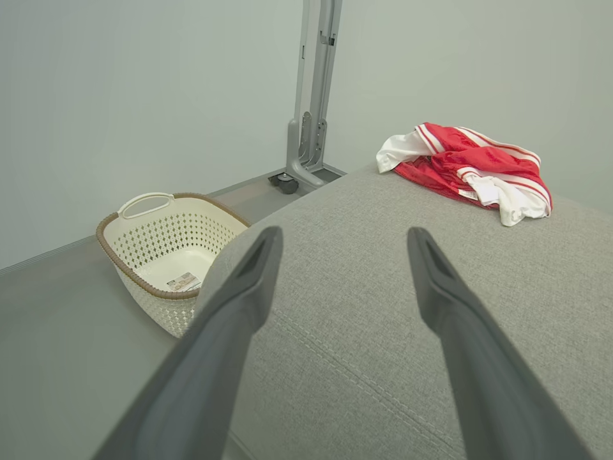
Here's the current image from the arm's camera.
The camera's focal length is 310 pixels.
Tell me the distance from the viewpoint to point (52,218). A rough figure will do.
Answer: 63cm.
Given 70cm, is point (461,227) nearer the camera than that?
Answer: Yes.
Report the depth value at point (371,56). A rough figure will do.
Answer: 89cm.
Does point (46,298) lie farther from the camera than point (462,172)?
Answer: Yes.
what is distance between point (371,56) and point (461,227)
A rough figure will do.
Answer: 75cm.
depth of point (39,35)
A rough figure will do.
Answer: 49cm.
